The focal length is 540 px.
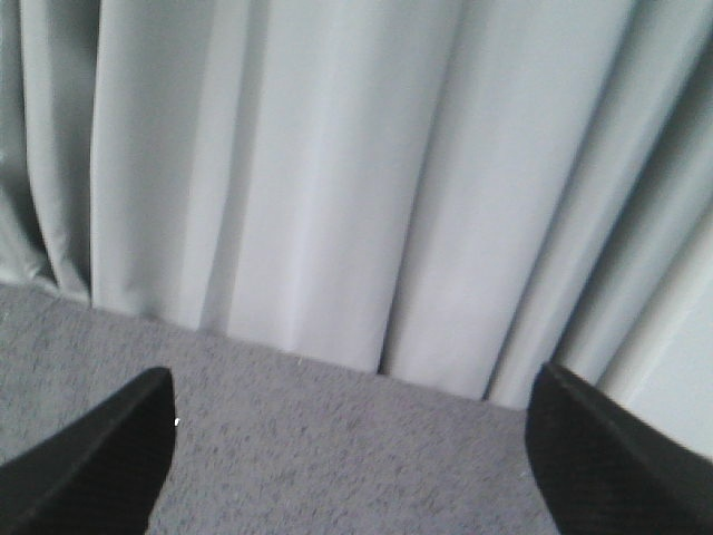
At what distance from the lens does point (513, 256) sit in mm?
472

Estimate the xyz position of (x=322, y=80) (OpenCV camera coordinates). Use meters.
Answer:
(-0.030, -0.139, 0.433)

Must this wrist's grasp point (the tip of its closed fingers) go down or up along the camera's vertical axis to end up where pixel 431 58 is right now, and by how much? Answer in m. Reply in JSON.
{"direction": "up", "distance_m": 0.180}

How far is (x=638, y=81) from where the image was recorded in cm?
40.3

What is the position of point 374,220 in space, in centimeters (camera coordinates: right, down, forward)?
(1.2, -3.1, 46.7)

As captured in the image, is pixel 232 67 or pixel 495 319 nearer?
pixel 232 67

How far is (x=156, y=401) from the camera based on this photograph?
0.102 metres

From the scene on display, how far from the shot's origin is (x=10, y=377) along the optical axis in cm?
43.9

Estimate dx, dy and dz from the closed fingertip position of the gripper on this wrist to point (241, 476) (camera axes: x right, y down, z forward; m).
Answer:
(-0.089, 0.132, 0.291)

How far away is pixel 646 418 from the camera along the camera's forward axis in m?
0.542

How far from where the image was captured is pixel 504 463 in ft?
1.571

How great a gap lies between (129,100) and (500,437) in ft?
1.414

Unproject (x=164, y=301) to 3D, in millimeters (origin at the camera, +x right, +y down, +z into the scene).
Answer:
(-195, 45, 545)

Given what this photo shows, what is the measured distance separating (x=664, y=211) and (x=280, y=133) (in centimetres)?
33.0

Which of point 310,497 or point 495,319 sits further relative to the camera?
point 495,319

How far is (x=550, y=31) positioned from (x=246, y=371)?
376 mm

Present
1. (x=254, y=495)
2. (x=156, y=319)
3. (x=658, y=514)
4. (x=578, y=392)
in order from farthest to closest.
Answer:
(x=156, y=319) > (x=254, y=495) > (x=578, y=392) > (x=658, y=514)

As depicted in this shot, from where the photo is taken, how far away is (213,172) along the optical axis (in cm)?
49.3

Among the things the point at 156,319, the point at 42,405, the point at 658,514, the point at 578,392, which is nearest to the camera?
the point at 658,514

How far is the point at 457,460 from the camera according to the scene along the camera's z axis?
46.8cm

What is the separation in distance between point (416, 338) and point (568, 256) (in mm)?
163

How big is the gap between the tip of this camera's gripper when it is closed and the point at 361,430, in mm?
375

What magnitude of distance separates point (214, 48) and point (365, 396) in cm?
33.0

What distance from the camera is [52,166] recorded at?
0.456m

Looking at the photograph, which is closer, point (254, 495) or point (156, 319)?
point (254, 495)

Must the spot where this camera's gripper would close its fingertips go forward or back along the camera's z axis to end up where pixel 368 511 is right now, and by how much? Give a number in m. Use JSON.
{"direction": "forward", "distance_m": 0.289}

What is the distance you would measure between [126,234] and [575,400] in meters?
0.474
